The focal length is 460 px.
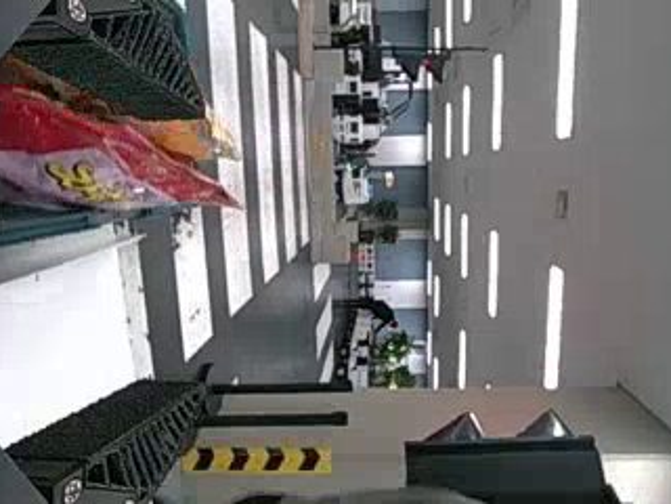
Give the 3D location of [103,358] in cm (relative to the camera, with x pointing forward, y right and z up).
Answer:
(59.7, -29.0, -13.4)

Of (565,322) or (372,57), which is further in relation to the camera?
(372,57)

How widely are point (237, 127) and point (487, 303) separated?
4.800 meters

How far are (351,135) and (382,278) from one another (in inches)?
245.65

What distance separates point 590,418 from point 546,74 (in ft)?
10.717

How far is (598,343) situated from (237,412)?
2.628 m

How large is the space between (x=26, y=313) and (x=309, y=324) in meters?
6.038

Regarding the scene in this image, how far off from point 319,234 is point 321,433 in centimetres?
447.7

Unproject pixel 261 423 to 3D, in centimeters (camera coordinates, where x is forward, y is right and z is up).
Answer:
(240.9, -38.2, -89.2)

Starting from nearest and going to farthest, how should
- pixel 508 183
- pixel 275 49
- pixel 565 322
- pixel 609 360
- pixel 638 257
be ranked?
pixel 638 257 < pixel 609 360 < pixel 565 322 < pixel 275 49 < pixel 508 183

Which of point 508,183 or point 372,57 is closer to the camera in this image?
point 508,183

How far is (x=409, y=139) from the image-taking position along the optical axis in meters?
13.517

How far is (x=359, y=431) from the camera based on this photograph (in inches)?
103.88

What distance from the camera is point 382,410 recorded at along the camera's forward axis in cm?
286.7

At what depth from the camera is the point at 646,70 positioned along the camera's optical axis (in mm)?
2581

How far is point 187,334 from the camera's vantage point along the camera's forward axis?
8.546 feet

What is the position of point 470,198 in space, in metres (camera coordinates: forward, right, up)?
(8.042, 2.452, 0.968)

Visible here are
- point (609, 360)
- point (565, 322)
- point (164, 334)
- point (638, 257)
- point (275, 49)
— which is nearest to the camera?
point (164, 334)

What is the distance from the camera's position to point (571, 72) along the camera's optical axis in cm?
363.5

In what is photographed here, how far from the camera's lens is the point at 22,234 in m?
0.257

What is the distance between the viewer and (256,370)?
3.903 m

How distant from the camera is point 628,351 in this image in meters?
2.818
